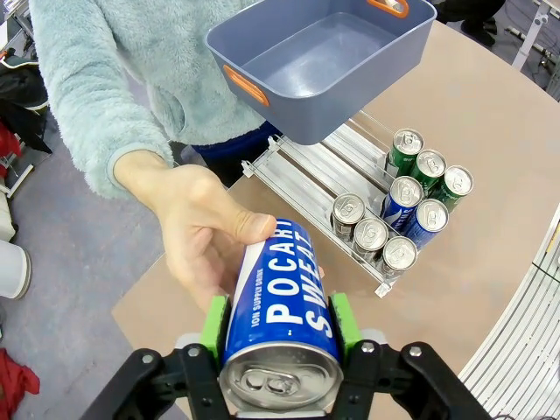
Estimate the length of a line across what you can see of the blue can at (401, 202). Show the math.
Actual size ≈ 4.6 cm
Edges: (388, 193), (413, 210)
Size in pixels = √((413 − 388)² + (210 − 193)²) = 30 px
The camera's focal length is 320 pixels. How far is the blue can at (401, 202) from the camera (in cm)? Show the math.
Distance = focal length × actual size / size in pixels = 320 × 4.6 / 30 = 49.1 cm
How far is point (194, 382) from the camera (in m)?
0.087
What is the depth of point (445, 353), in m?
0.484
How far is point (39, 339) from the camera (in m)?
1.484
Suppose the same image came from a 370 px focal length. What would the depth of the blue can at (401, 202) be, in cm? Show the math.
Distance = focal length × actual size / size in pixels = 370 × 4.6 / 30 = 56.7 cm
